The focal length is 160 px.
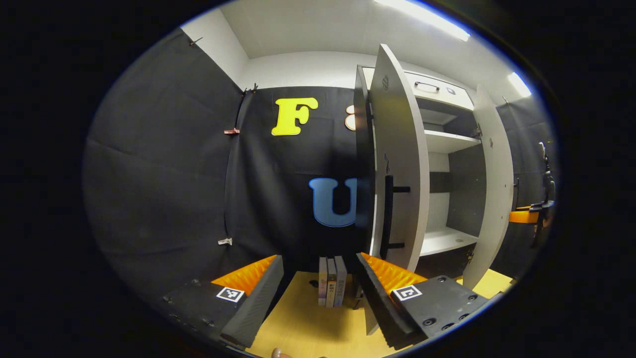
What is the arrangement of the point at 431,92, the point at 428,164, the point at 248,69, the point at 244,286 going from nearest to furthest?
the point at 244,286, the point at 428,164, the point at 431,92, the point at 248,69

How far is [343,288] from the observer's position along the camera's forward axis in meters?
0.495

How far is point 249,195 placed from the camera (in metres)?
0.821

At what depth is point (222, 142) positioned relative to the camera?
0.711 metres

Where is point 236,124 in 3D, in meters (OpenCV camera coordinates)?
(-0.480, -0.381, 0.811)

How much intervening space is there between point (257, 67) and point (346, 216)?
157.0 cm

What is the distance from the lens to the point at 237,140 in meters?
0.802

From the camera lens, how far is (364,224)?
1.575 feet

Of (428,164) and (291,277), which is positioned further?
(291,277)

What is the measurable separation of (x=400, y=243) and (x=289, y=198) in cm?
69.7

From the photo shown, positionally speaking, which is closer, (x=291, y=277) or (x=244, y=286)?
(x=244, y=286)

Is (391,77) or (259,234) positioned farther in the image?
(259,234)

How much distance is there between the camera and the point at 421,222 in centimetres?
17.5

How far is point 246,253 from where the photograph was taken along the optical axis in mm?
776

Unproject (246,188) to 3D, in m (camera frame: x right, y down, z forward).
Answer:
(-0.392, 0.050, 0.818)

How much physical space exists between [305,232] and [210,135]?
0.774m

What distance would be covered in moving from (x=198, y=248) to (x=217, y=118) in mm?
718

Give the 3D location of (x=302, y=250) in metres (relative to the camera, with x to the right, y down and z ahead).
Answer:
(-0.087, 0.470, 0.861)

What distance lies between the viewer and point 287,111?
0.880m

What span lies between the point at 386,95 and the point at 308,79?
95.1 cm

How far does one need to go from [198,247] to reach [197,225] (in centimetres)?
11.3

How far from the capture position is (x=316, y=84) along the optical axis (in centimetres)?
95.0

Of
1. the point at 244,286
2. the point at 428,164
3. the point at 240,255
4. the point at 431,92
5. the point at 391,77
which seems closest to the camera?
the point at 244,286
